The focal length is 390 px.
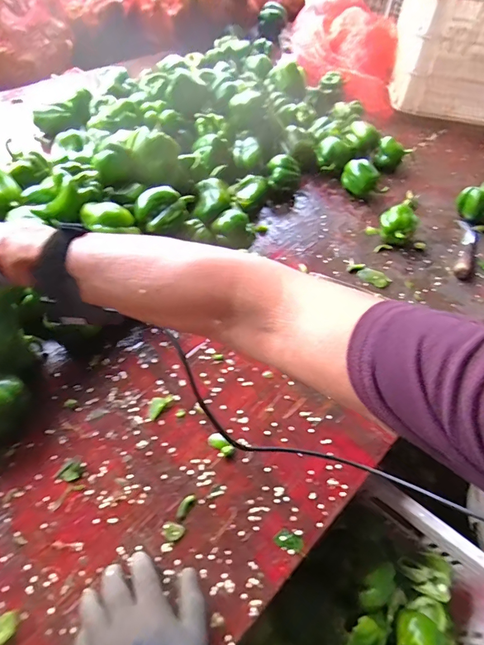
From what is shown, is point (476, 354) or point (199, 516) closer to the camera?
point (476, 354)

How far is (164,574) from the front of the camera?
433 millimetres

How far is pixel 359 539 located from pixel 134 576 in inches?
13.82

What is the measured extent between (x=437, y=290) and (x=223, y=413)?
0.449 meters

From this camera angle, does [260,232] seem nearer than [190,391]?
No

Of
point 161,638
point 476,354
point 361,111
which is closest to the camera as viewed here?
point 476,354

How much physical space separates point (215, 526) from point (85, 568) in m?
0.148

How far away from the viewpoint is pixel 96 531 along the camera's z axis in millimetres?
452

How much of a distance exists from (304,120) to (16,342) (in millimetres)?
762

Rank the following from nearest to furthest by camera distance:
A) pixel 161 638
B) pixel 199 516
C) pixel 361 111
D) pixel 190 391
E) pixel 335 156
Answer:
pixel 161 638 < pixel 199 516 < pixel 190 391 < pixel 335 156 < pixel 361 111

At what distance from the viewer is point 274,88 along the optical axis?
1.027 meters

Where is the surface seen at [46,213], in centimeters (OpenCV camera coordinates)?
(-28.6, -15.9, 56.9)

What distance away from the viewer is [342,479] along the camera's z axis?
0.499 meters

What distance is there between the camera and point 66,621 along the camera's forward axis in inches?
15.93

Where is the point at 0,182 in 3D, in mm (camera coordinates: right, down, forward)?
(-364, -212, 590)

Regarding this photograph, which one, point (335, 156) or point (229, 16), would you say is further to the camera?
point (229, 16)

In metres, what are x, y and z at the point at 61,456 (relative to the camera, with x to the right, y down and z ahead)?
(-0.229, 0.169, 0.494)

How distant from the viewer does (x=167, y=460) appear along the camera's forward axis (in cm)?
50.4

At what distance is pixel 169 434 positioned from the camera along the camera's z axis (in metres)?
0.523

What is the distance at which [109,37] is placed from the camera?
1208 mm

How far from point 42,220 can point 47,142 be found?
452 millimetres

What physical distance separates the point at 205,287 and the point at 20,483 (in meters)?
0.385

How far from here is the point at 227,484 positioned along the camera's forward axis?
490 mm
